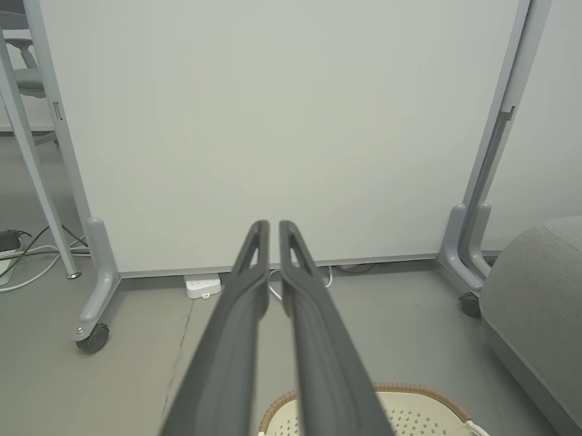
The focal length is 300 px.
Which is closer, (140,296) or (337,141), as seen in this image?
(337,141)

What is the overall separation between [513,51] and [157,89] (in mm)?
790

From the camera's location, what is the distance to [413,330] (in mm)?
736

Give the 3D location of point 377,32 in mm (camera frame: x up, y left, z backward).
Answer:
(384, -180, -591)

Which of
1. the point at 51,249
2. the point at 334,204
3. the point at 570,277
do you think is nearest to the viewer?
the point at 570,277

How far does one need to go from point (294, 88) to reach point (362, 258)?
503 millimetres

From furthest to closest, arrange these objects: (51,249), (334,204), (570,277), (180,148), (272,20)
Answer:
(51,249)
(334,204)
(180,148)
(272,20)
(570,277)

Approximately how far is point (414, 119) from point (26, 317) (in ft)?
3.609

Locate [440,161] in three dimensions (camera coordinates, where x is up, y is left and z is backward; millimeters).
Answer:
(143, -382, -751)

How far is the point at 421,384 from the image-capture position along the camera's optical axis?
61.2cm

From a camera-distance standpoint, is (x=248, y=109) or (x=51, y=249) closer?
(x=248, y=109)

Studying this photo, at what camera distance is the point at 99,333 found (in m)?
0.652

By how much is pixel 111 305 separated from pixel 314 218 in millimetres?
595

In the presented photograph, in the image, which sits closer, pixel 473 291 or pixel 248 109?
pixel 248 109

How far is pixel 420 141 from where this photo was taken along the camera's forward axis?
28.20 inches

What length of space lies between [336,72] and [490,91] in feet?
1.243

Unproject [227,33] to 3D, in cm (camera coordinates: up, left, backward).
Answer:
(36.3, 12.5, -55.8)

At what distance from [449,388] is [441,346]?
108 mm

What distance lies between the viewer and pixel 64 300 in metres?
0.792

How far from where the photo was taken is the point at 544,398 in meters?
0.488

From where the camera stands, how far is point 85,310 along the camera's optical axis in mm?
662

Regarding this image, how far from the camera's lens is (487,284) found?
0.625 m

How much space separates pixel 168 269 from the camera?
79.4 cm
